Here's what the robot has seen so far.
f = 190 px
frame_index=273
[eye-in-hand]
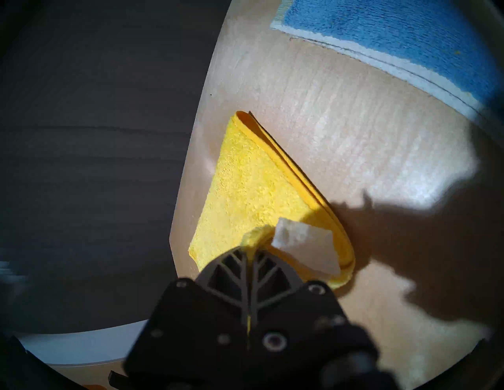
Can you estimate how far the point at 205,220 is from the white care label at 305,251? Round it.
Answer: 24cm
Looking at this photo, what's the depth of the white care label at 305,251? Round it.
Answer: 11cm
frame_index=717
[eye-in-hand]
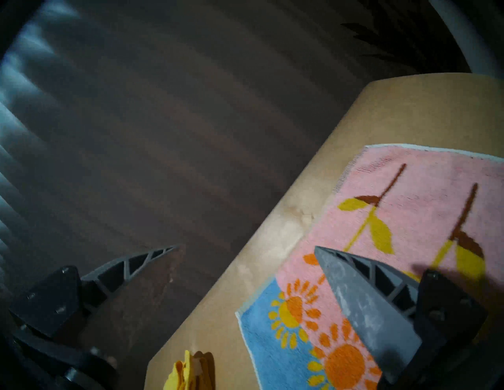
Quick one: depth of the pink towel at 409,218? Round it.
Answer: 18cm
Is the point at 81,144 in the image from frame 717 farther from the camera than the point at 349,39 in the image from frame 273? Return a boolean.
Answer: true
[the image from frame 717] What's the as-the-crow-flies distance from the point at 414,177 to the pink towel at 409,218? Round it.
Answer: 5cm
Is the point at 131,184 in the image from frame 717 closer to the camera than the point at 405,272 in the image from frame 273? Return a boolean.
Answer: false
